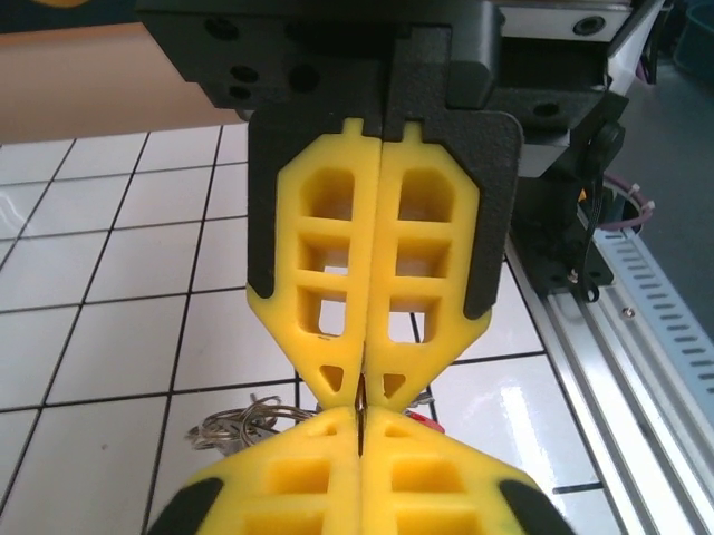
In camera coordinates, the surface at x=49, y=389 has a depth of 35 centimetres.
The extra depth of the surface at x=212, y=113 over the surface at x=316, y=380 is 57 centimetres.
From where the picture was taken, the surface at x=512, y=140 is about 8 centimetres away.
The distance from the surface at x=212, y=113 to the surface at x=512, y=140 is 67 centimetres.
The z-distance from the camera to the surface at x=262, y=149 is 9 centimetres.
The scene depth at the surface at x=345, y=389 is 9 centimetres.
The estimated depth of the surface at x=481, y=373 from the camera is 34 centimetres.
